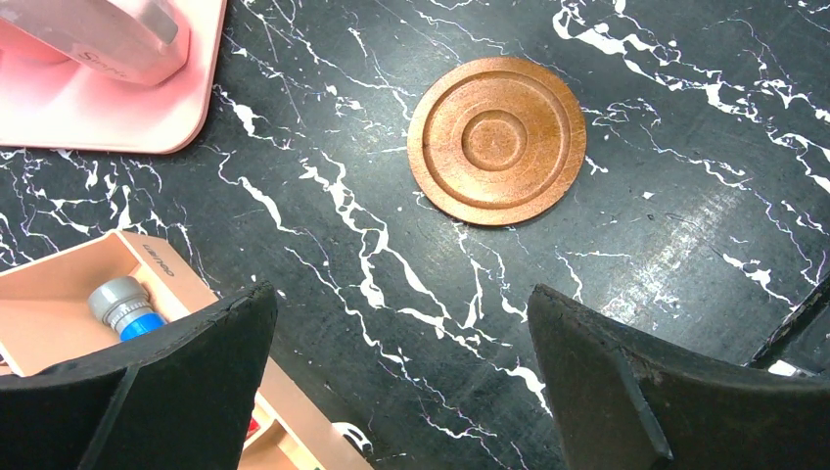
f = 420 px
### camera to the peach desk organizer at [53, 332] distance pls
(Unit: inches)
Roughly 9.7 inches.

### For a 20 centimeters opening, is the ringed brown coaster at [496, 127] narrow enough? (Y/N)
Y

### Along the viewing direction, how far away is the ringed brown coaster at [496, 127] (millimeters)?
268 millimeters, roughly.

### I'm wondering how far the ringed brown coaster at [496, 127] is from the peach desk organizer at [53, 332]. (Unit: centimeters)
Just about 29.5 centimeters.

